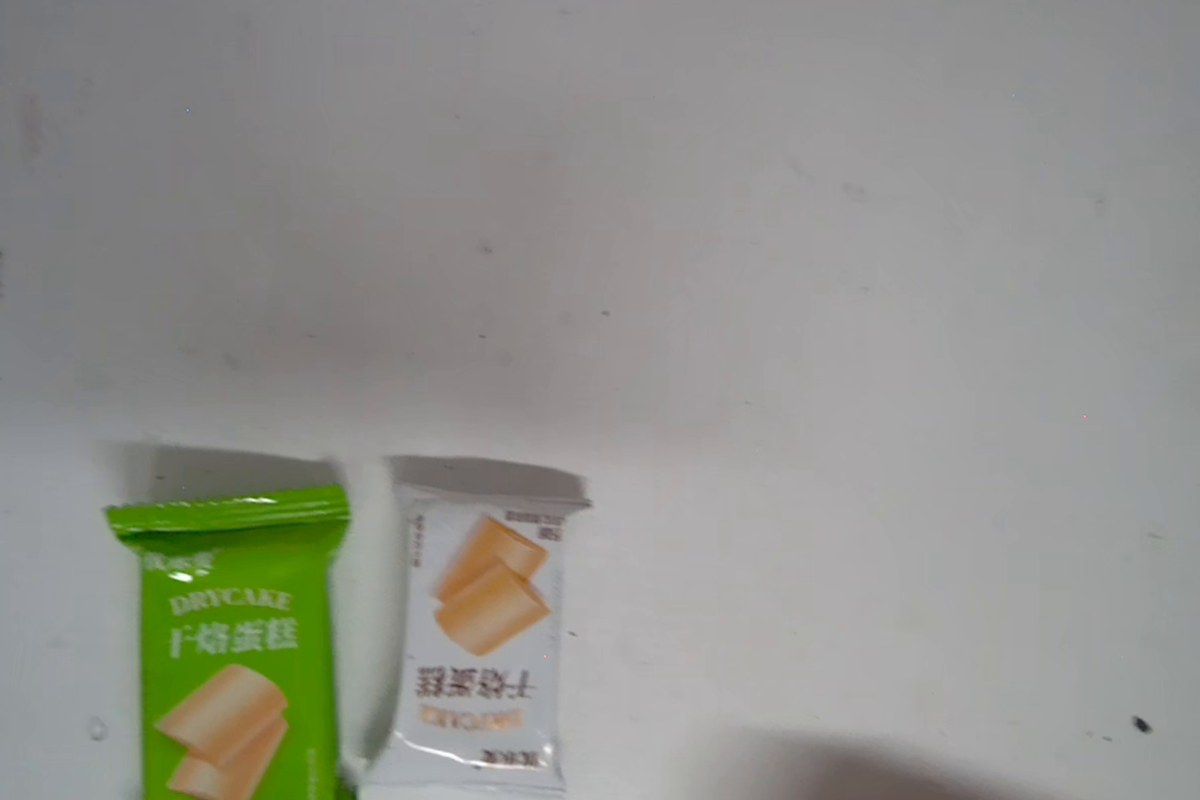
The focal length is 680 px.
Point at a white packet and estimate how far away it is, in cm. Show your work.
Pixel: (472, 731)
Edges: (466, 784), (492, 494)
Size in pixels = sqrt((492 - 466)^2 + (784 - 494)^2) = 291 px
True size: about 7.2 cm
Distance from the camera = focal length * true size / size in pixels = 680 * 7.2 / 291 = 16.8 cm
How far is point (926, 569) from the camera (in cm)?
21.6
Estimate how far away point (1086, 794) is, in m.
0.23
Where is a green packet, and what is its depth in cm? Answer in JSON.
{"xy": [238, 659], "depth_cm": 16.7}
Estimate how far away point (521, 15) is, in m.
0.19
